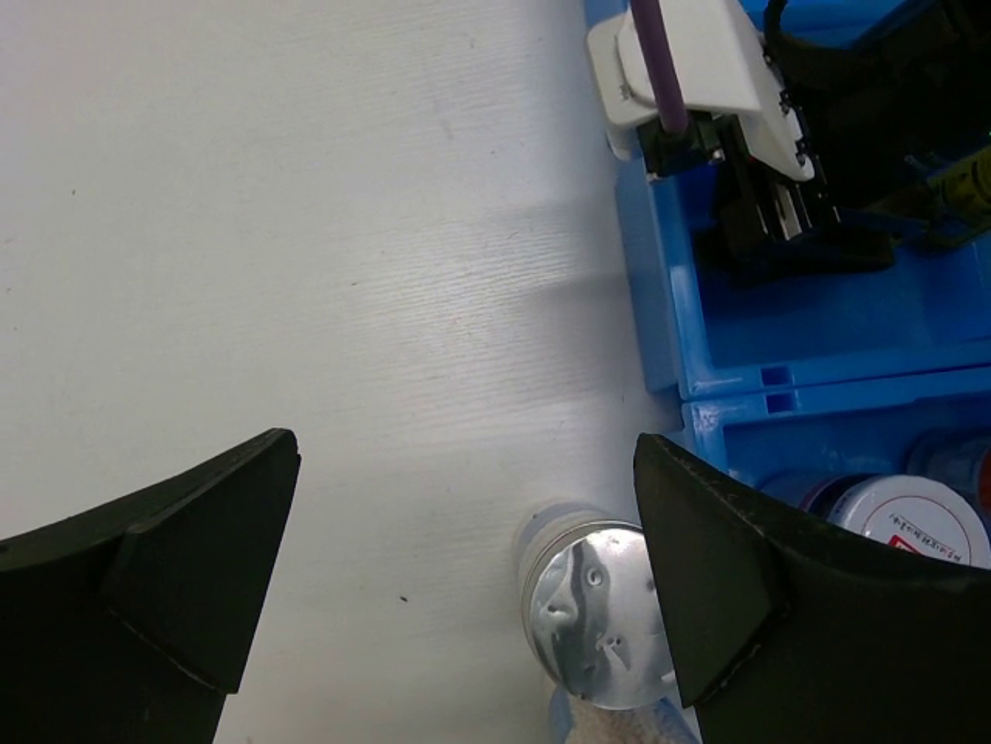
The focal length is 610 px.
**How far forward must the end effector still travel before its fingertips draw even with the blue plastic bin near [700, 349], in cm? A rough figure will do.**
~8 centimeters

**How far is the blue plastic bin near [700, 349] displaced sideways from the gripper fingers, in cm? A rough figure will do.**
right by 9 centimeters

